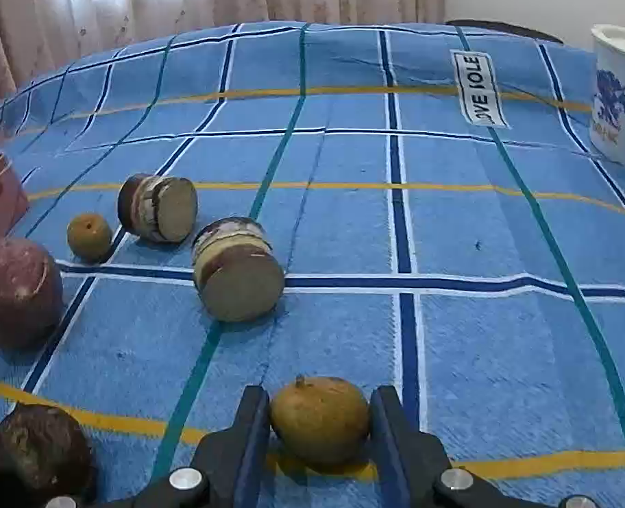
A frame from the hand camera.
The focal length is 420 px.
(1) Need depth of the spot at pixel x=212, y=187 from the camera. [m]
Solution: Close to 0.248 m.
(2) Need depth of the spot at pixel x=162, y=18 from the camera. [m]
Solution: Close to 1.107 m.
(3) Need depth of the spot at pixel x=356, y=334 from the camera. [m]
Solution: Close to 0.153 m.
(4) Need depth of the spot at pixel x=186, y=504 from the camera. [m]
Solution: Close to 0.067 m.
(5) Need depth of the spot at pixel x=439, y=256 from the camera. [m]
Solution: Close to 0.181 m.
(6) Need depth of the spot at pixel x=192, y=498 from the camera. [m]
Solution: Close to 0.069 m.
